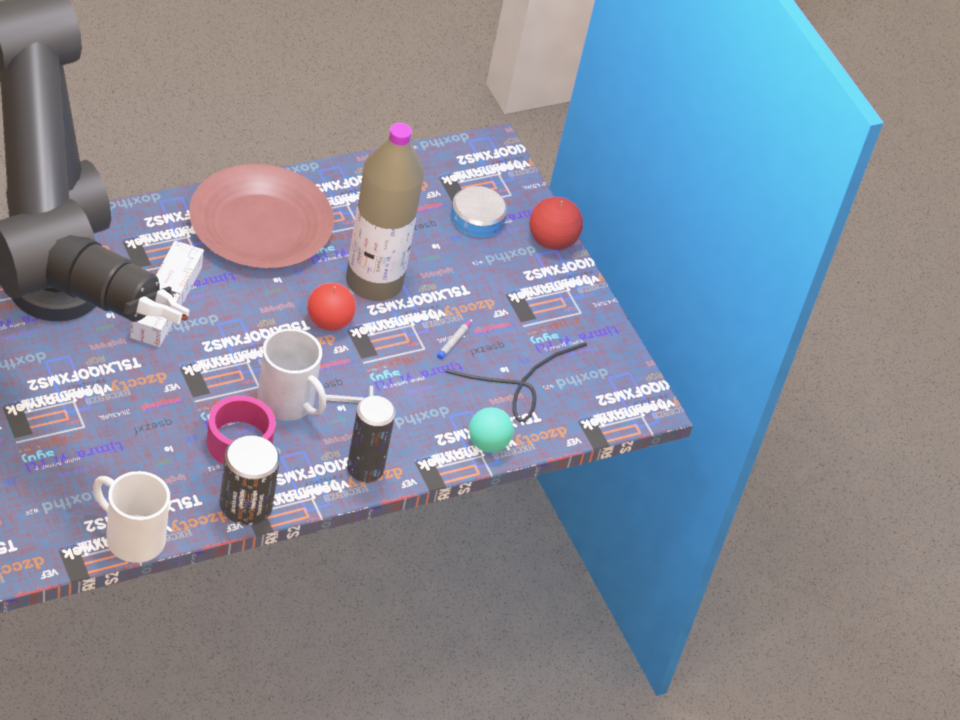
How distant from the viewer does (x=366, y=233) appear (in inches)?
137.82

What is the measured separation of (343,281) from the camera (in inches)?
142.21

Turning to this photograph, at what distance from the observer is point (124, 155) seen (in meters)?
4.80

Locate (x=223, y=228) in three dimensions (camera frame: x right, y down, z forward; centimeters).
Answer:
(-38.9, -20.0, 364.1)

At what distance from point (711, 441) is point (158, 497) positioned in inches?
37.42

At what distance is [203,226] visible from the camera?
362.1 centimetres

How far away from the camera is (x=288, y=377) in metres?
3.35

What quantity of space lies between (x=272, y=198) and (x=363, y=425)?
1.858ft

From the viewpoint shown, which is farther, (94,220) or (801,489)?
(801,489)

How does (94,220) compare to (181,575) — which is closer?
(94,220)

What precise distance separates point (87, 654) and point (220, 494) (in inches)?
33.43

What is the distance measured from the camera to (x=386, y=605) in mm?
4172

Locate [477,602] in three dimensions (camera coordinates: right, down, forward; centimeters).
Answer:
(-0.4, 42.5, 420.6)

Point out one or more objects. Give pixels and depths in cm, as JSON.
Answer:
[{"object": "hex key", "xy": [349, 399], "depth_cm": 345.0}, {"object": "can", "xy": [478, 211], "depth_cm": 370.5}]

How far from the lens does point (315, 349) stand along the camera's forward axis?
3.39m

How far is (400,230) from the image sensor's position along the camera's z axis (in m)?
3.49

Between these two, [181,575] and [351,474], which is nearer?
[351,474]

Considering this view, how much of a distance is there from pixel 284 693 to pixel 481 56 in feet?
5.57
